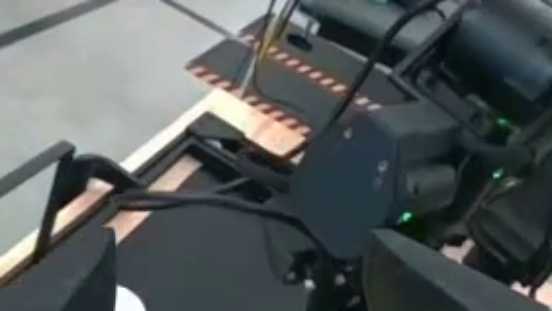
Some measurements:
(1) Need the closer of pixel (486,237) and pixel (98,145) to the camera.
Solution: pixel (486,237)
(2) Of pixel (417,128) and pixel (89,141), is the latter farther from the camera?
Solution: yes
(3) Pixel (89,141) and pixel (486,237): distance, in mm? Spell it out.
Solution: one thousand five hundred seventy-eight millimetres
(4) I'd like the distance from the camera to pixel (165,73). (Unit: mm) Spell it out.
Solution: two thousand five hundred twenty-eight millimetres
(5) How far away from the viewer does pixel (71,255) sit, in mm? Spell it out.
Solution: ninety millimetres
(6) How far off is pixel (71,255) from pixel (165,73), in mm? Spell it out.
Solution: two thousand four hundred ninety-nine millimetres
(7) Need depth of pixel (423,124) from the camera. (Unit: mm) Spell it out.
Solution: three hundred twenty-two millimetres
